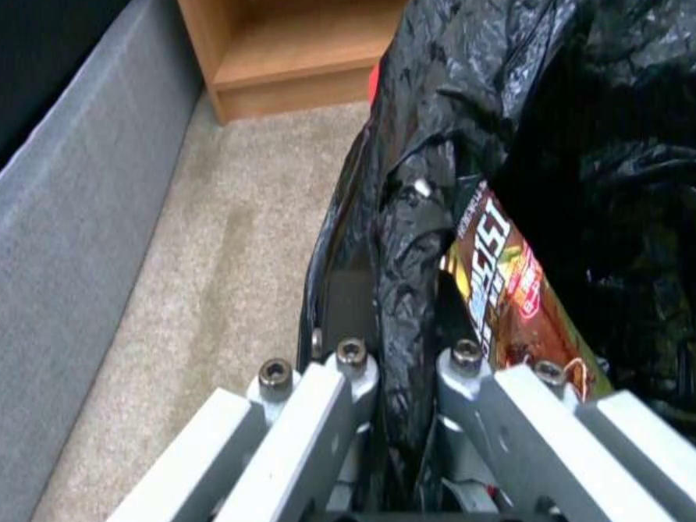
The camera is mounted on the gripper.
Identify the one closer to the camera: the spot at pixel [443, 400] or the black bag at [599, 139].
spot at pixel [443, 400]
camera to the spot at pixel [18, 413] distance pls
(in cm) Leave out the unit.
38.8
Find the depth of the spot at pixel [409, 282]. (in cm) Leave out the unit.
10.1
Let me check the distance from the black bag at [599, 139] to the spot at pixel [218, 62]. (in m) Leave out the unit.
0.723
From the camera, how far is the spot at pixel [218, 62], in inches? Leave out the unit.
29.2
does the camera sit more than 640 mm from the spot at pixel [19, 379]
no
